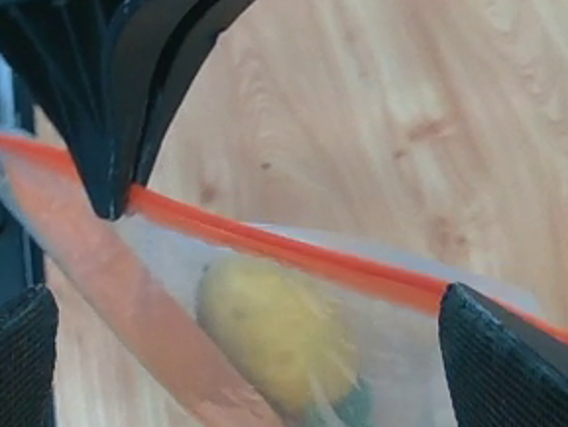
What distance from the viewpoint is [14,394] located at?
0.392ft

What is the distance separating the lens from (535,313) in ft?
1.648

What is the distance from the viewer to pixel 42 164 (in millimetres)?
273

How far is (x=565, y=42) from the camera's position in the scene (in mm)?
613

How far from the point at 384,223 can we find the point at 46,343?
407mm

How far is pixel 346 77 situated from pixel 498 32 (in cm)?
13.3

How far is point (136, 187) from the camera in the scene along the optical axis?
0.243 metres

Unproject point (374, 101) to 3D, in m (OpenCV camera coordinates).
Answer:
(0.068, -0.085, 0.578)

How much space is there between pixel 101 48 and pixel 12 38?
0.125 ft

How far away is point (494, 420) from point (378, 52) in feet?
1.667

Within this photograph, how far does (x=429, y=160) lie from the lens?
1.819 ft

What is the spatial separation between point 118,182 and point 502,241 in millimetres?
353

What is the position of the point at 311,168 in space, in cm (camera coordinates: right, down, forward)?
(1.9, -3.2, 54.8)

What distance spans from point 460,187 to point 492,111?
7.4 centimetres

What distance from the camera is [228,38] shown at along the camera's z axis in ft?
1.971

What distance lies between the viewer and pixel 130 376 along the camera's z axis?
471mm

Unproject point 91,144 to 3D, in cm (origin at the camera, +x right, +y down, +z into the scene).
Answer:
(-6.0, -2.1, 23.3)

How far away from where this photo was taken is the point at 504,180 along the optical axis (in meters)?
0.550
